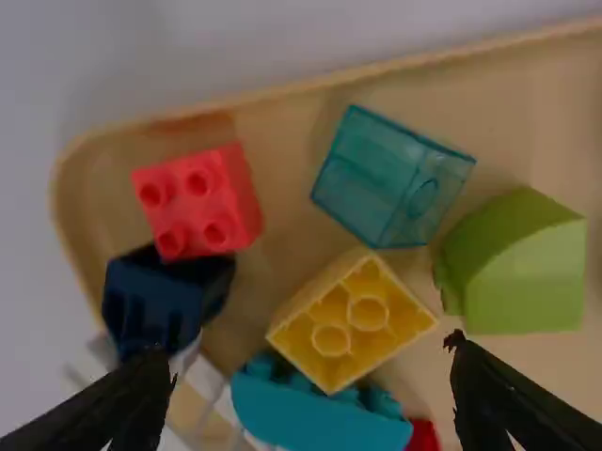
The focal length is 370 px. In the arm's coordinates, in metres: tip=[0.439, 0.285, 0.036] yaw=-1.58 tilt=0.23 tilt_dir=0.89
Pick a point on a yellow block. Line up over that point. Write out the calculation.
Yellow block: pixel (353, 319)
Spot straight below the gripper: (326, 307)
Gap right in the picture ≈ 0.009 m
Gap up in the picture ≈ -0.003 m
Picture right, in the arm's axes = (cos(yaw), sin(yaw)) = (cos(-1.58), sin(-1.58)) = (-0.009, -1.000)
Picture up, in the arm's axes = (-sin(yaw), cos(yaw)) = (1.000, -0.009)
Move = gap right · picture right + gap up · picture up = 0.009 · (-0.009, -1.000) + (-0.003) · (1.000, -0.009) = (-0.003, -0.009) m
New position = tip + move = (0.439, 0.285) + (-0.003, -0.009) = (0.436, 0.276) m
Length of the move = √((-0.003)² + (-0.009)²) = 0.009 m
Lined up to begin with (within 0.02 m)? 0.009 < 0.02, so yes
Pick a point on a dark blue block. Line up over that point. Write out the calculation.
Dark blue block: pixel (155, 301)
Spot straight below the gripper: (326, 307)
Gap right in the picture ≈ -0.055 m
Gap up in the picture ≈ 0.002 m
Picture right, in the arm's axes = (cos(yaw), sin(yaw)) = (cos(-1.58), sin(-1.58)) = (-0.009, -1.000)
Picture up, in the arm's axes = (-sin(yaw), cos(yaw)) = (1.000, -0.009)
Move = gap right · picture right + gap up · picture up = -0.055 · (-0.009, -1.000) + 0.002 · (1.000, -0.009) = (0.002, 0.055) m
New position = tip + move = (0.439, 0.285) + (0.002, 0.055) = (0.441, 0.340) m
Length of the move = √(0.002² + 0.055²) = 0.055 m
Lined up to begin with (within 0.02 m)? 0.055 ≥ 0.02, so no
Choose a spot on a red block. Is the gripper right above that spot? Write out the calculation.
Red block: pixel (199, 200)
Spot straight below the gripper: (326, 307)
Gap right in the picture ≈ -0.041 m
Gap up in the picture ≈ 0.035 m
Picture right, in the arm's axes = (cos(yaw), sin(yaw)) = (cos(-1.58), sin(-1.58)) = (-0.009, -1.000)
Picture up, in the arm's axes = (-sin(yaw), cos(yaw)) = (1.000, -0.009)
Move = gap right · picture right + gap up · picture up = -0.041 · (-0.009, -1.000) + 0.035 · (1.000, -0.009) = (0.035, 0.041) m
New position = tip + move = (0.439, 0.285) + (0.035, 0.041) = (0.474, 0.326) m
Length of the move = √(0.035² + 0.041²) = 0.054 m
Lined up (within 0.02 m)? 0.054 ≥ 0.02, so no
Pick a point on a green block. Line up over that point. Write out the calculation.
Green block: pixel (517, 264)
Spot straight below the gripper: (326, 307)
Gap right in the picture ≈ 0.054 m
Gap up in the picture ≈ 0.021 m
Picture right, in the arm's axes = (cos(yaw), sin(yaw)) = (cos(-1.58), sin(-1.58)) = (-0.009, -1.000)
Picture up, in the arm's axes = (-sin(yaw), cos(yaw)) = (1.000, -0.009)
Move = gap right · picture right + gap up · picture up = 0.054 · (-0.009, -1.000) + 0.021 · (1.000, -0.009) = (0.021, -0.054) m
New position = tip + move = (0.439, 0.285) + (0.021, -0.054) = (0.460, 0.231) m
Length of the move = √(0.021² + (-0.054)²) = 0.058 m
Lined up to begin with (within 0.02 m)? 0.058 ≥ 0.02, so no
